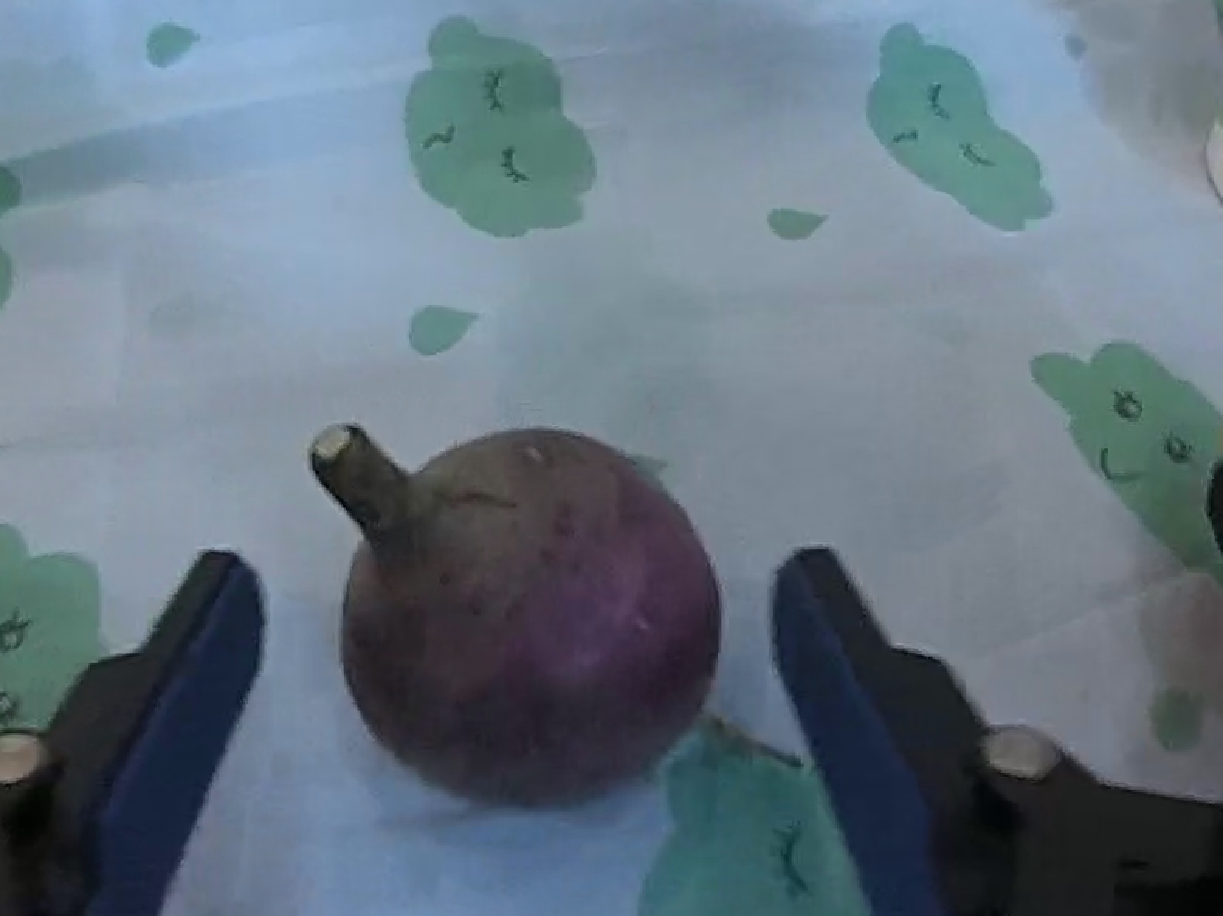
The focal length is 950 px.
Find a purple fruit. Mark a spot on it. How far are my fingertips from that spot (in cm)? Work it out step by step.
Where the fingertips would meet: pixel (518, 571), depth ≈ 13.1 cm
Purple fruit: pixel (530, 595), depth ≈ 9.9 cm
Ahead = object depth − fingertip depth = 9.9 − 13.1 = -3.2 cm
Right of the fingertips ≈ 0.1 cm
Down from the fingertips ≈ -0.6 cm
Straight-line distance = √(ahead² + right² + down²) = √((-3.2)² + 0.1² + (-0.6)²) = 3.3 cm
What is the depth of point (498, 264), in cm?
20.0
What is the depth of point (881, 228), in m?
0.208
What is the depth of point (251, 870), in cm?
11.6
